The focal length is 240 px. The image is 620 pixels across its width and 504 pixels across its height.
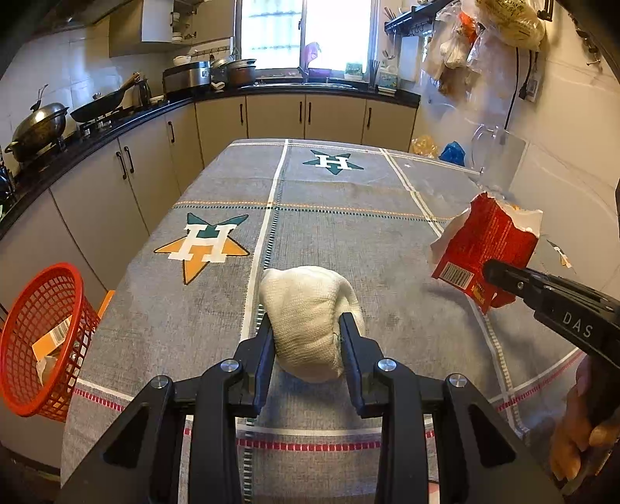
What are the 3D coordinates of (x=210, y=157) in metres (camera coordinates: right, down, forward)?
(-0.683, -0.699, 1.451)

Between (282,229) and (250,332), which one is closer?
(250,332)

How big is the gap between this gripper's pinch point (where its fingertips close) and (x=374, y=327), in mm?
66

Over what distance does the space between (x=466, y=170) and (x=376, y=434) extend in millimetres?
601

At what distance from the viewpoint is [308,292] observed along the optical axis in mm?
102

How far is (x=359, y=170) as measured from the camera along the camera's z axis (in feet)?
1.25

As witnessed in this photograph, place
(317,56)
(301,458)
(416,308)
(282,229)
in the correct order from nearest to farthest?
(301,458) < (416,308) < (282,229) < (317,56)

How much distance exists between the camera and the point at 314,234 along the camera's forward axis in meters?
0.24

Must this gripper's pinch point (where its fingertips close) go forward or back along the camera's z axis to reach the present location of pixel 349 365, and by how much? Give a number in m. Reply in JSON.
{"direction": "back", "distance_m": 0.046}

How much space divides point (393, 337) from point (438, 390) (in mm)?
102

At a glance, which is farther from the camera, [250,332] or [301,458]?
[250,332]

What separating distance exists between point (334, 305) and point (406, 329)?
0.318 ft

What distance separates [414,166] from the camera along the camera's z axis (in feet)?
1.40

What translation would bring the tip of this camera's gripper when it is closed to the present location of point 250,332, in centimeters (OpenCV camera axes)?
(-4.1, 1.8, 3.0)

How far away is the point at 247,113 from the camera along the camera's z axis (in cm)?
125.1

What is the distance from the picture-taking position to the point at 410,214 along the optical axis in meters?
0.29

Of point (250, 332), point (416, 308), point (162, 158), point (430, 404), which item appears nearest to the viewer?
point (430, 404)

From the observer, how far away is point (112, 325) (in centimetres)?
14.3

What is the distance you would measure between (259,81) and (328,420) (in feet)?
6.80

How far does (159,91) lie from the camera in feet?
3.70

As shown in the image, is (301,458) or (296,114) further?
(296,114)

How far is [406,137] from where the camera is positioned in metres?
1.31

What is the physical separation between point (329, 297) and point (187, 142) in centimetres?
153.8

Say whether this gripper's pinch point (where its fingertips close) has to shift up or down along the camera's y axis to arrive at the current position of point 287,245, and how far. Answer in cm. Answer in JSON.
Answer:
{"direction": "up", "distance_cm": 4.6}

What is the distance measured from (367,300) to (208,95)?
62.81 inches

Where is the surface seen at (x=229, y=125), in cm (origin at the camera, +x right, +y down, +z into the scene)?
(-50.7, -84.8, 130.3)

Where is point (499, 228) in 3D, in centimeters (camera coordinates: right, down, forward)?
(14.3, -2.2, 13.5)
